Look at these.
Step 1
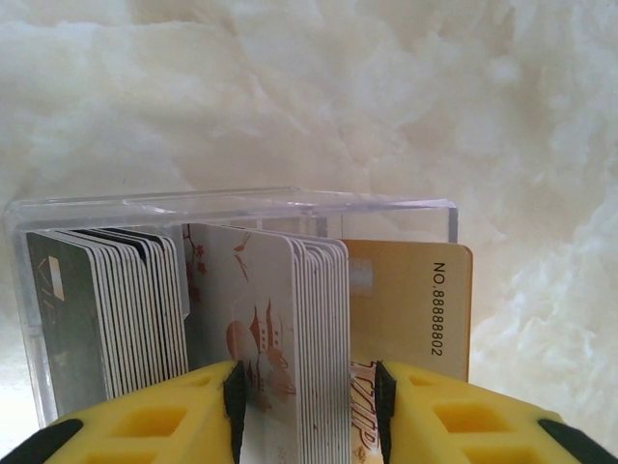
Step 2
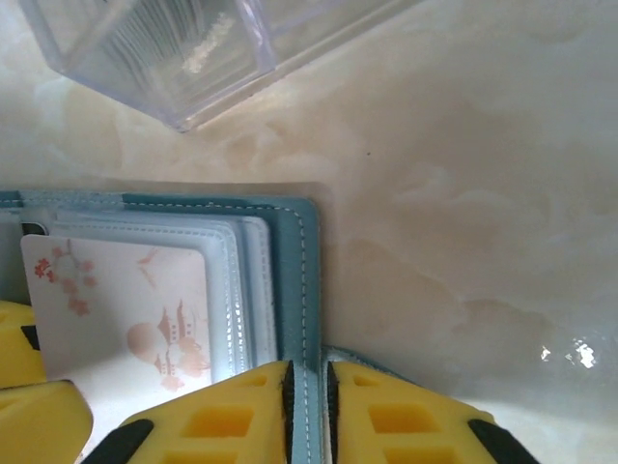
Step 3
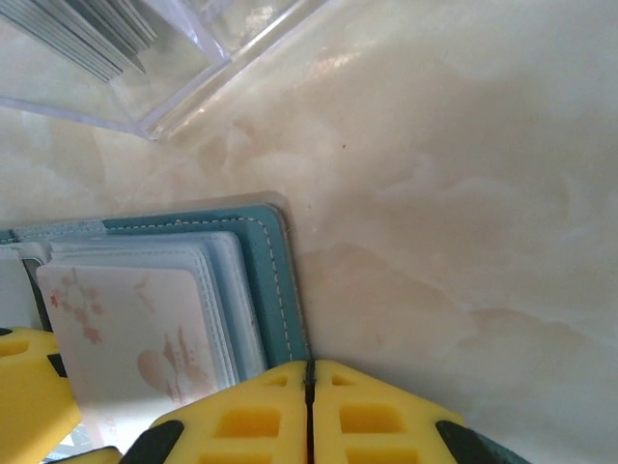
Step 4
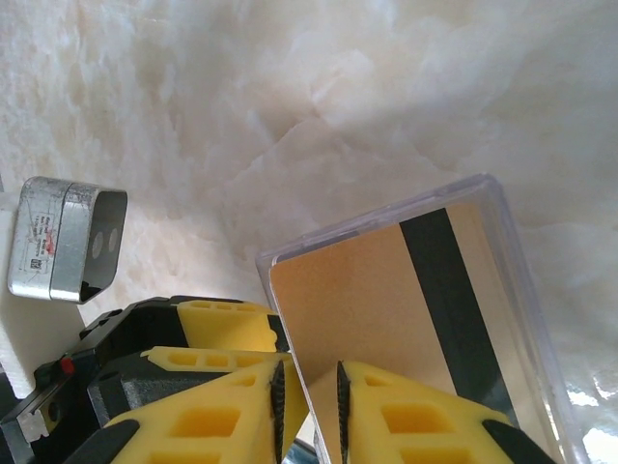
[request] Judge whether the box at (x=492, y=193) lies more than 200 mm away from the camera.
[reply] No
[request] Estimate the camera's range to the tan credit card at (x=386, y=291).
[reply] 91 mm, roughly.
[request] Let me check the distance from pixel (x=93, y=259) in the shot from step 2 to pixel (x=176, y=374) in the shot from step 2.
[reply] 38 mm or so.
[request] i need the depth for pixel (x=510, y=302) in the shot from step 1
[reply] Roughly 191 mm from the viewpoint.
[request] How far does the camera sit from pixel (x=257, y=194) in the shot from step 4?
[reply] 211 mm or so.
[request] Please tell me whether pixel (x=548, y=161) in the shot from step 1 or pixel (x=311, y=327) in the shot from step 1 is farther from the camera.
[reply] Looks like pixel (x=548, y=161) in the shot from step 1.
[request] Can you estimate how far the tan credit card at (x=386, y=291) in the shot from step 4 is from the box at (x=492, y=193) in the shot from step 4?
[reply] roughly 69 mm
